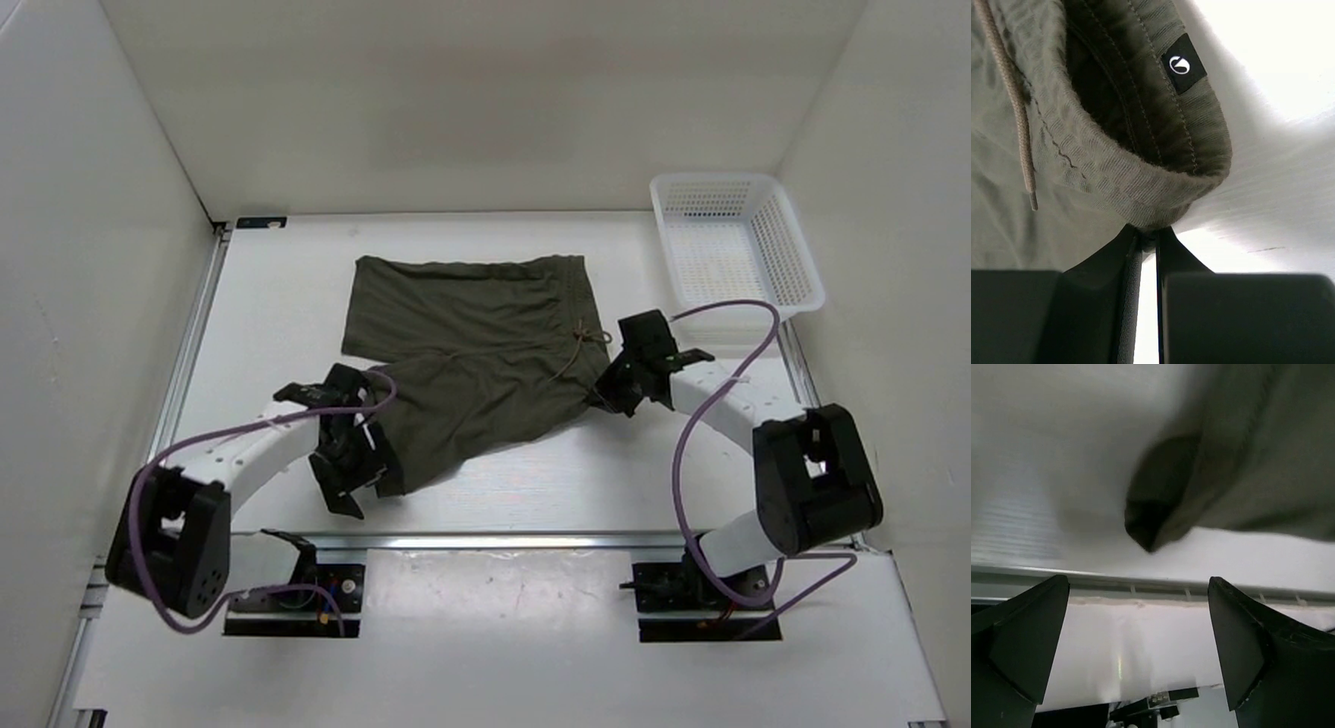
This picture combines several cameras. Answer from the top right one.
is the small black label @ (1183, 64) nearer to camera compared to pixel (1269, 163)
Yes

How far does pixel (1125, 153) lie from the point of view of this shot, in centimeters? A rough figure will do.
Its depth is about 11 cm.

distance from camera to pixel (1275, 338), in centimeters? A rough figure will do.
Roughly 3 cm.

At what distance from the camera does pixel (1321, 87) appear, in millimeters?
Estimated at 112 mm.

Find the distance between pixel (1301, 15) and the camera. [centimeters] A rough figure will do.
The depth is 10 cm.

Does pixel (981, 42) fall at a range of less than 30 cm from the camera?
Yes

